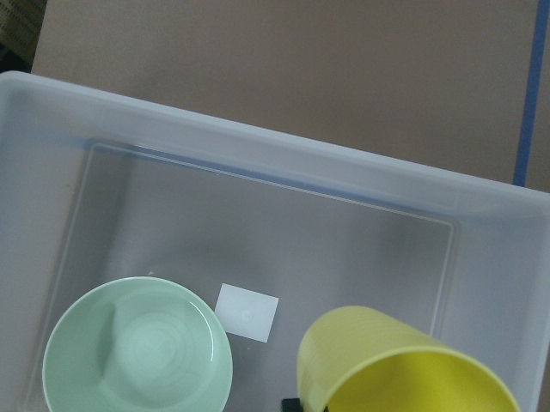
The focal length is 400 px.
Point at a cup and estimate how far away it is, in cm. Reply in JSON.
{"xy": [138, 345], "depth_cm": 30.2}
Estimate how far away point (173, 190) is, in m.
0.310
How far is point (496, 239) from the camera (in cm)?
27.5
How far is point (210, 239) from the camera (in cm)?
30.9
